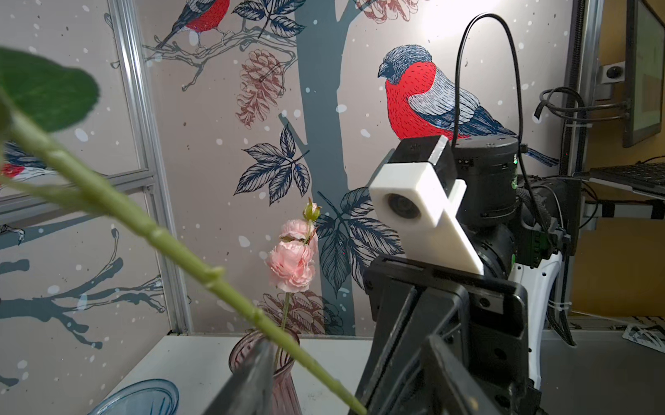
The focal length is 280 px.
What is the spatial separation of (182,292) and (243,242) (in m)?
0.25

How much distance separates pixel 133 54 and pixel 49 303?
525mm

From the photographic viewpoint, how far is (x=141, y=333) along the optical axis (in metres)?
0.76

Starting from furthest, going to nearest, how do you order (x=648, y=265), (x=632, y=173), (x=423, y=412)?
(x=648, y=265) > (x=632, y=173) > (x=423, y=412)

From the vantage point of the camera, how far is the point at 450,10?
1.807 ft

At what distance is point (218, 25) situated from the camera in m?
0.63

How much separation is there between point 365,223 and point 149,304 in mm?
602

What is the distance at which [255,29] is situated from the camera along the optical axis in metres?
0.61

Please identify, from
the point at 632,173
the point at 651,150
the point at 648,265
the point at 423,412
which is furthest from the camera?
the point at 648,265

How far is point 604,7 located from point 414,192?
2.610ft

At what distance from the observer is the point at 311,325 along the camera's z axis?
0.82 m

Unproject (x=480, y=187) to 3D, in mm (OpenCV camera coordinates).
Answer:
(114, -15, 210)

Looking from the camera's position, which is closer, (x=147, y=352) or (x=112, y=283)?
(x=112, y=283)

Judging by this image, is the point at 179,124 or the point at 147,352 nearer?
the point at 179,124

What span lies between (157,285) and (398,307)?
2.731 feet

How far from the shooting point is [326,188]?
692mm

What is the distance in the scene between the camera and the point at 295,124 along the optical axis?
658 mm

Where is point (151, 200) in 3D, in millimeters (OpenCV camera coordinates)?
(-471, -21, 759)

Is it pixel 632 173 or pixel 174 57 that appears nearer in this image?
pixel 632 173

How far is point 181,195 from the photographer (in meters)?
0.77

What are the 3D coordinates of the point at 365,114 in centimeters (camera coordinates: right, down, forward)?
(7.7, -20.1, 62.8)

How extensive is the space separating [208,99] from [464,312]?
71.0cm

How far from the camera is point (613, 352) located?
624mm
